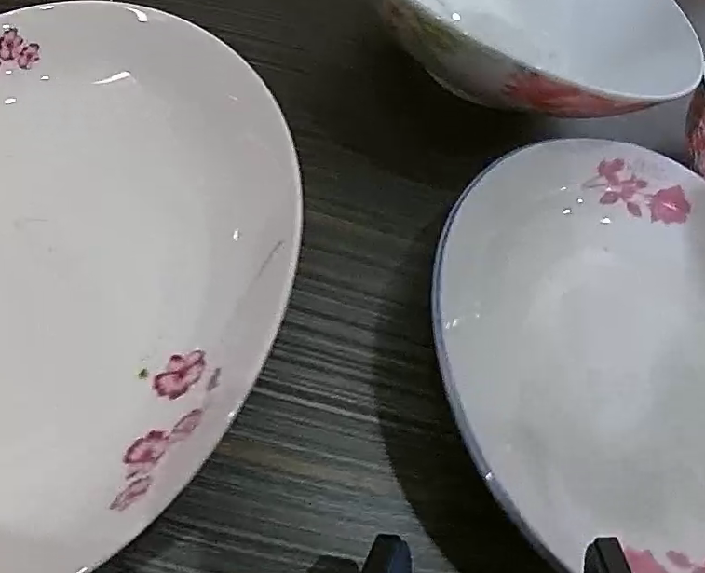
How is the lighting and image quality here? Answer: The light is rather dim, with small bright reflections on the dishes and a slightly soft, grainy picture.
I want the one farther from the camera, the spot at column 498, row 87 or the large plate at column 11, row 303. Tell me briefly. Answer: The spot at column 498, row 87.
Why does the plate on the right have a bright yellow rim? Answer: Its rim is bluish, not yellow.
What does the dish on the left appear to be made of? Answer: Glazed ceramic or porcelain
